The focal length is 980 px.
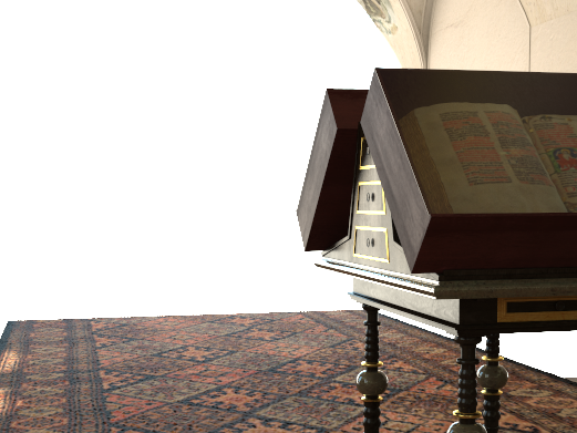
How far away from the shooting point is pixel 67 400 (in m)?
7.09

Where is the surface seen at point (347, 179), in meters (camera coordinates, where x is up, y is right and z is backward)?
(0.16, 0.27, -4.50)

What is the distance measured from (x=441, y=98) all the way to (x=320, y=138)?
3.13 ft

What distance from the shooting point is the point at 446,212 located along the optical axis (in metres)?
3.21

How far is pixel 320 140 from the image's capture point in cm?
452

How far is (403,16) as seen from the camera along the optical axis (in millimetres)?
20284

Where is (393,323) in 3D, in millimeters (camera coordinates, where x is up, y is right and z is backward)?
(-1259, 1234, -11435)

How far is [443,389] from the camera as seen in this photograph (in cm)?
746

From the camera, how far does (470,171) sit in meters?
3.38

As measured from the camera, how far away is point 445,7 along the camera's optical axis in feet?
64.1

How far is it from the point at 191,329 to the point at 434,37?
435 inches

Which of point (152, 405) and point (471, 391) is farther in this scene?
point (152, 405)

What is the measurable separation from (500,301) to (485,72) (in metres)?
0.91

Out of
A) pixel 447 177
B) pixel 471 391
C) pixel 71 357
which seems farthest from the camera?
pixel 71 357

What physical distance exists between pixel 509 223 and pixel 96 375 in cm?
555

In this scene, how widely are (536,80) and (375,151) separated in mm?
700

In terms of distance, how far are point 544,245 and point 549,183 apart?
0.22 metres

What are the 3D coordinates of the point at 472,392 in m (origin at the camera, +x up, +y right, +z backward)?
(-0.65, 0.68, -3.57)

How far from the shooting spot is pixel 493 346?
15.9ft

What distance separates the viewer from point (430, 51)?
66.8ft

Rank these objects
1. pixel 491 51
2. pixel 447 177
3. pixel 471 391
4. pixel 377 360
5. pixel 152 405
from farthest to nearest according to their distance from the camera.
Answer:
pixel 491 51 > pixel 152 405 > pixel 377 360 > pixel 471 391 > pixel 447 177

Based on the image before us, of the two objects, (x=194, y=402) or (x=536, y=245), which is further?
(x=194, y=402)

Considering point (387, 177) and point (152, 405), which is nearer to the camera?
point (387, 177)
